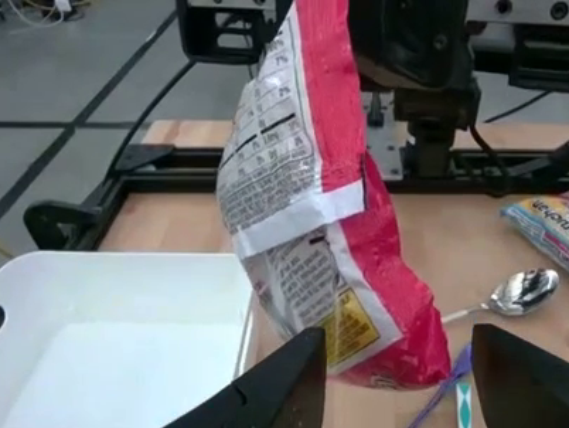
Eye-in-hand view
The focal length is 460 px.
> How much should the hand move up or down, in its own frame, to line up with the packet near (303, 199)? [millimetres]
up 32 millimetres
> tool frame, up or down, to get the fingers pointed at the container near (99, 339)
down
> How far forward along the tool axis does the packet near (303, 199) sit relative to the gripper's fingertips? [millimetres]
10 millimetres
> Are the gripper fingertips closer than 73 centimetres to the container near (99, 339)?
yes
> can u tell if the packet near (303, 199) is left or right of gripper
left
